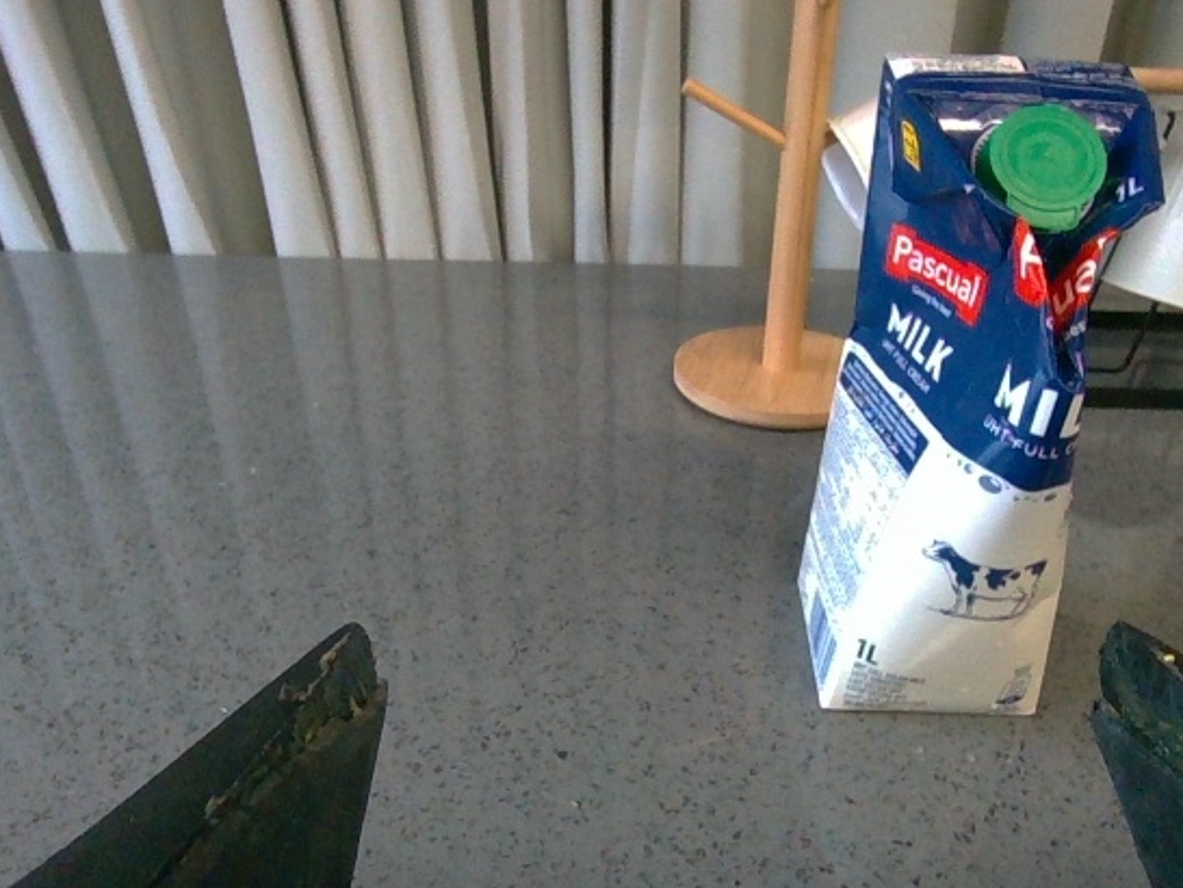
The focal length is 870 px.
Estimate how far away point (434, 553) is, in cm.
37.1
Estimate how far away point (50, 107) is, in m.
0.66
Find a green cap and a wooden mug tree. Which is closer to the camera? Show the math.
Green cap: at (1043, 161), depth ~ 21.7 cm
Wooden mug tree: at (768, 375), depth ~ 51.0 cm
Comparison: 21.7 < 51.0
Answer: green cap
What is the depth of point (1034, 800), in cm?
26.7
